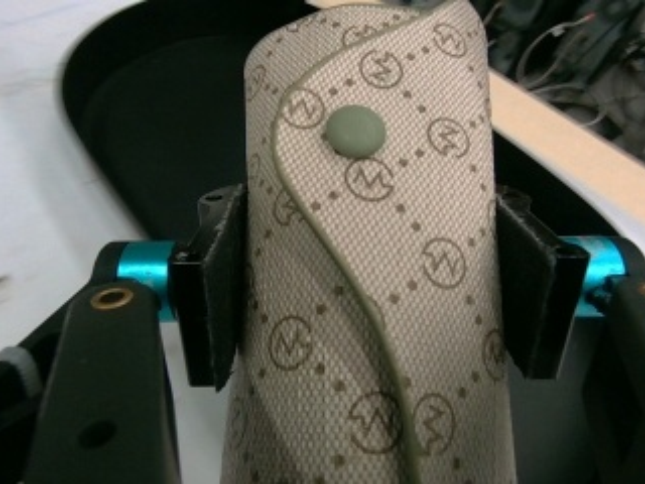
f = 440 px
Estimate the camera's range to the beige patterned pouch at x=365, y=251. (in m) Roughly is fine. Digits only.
0.08

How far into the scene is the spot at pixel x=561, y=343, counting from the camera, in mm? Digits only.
79

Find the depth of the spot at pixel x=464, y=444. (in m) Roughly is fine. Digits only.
0.08

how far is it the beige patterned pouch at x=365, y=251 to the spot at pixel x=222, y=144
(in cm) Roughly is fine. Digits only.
16

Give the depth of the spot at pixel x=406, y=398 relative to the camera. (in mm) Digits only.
73

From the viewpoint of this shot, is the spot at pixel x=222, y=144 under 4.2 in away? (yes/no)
No

